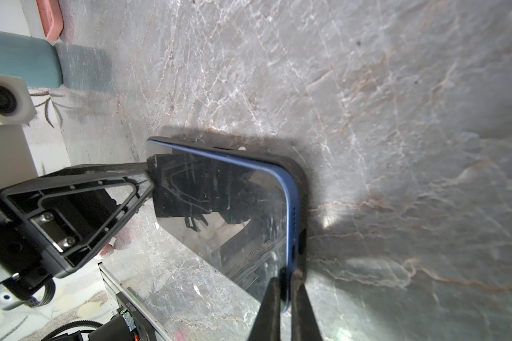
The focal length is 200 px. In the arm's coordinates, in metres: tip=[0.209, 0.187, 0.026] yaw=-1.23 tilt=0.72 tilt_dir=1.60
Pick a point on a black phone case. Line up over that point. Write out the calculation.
Black phone case: at (300, 192)
Going straight down, the gripper lands at: (302, 268)
Offset right in the image ~ -0.002 m
Offset up in the image ~ 0.038 m
Image right, in the arm's axes = (cos(yaw), sin(yaw)) = (cos(-1.23), sin(-1.23)) = (0.334, -0.942)
Image up, in the arm's axes = (-sin(yaw), cos(yaw)) = (0.942, 0.334)
Move = offset right * image right + offset up * image up = -0.002 * (0.334, -0.942) + 0.038 * (0.942, 0.334) = (0.035, 0.015) m
Goal = tip + move = (0.209, 0.187) + (0.035, 0.015) = (0.244, 0.202) m
Distance to move = sqrt(0.035**2 + 0.015**2) = 0.038 m
Already lined up (within 0.02 m)? 0.038 >= 0.02, so no
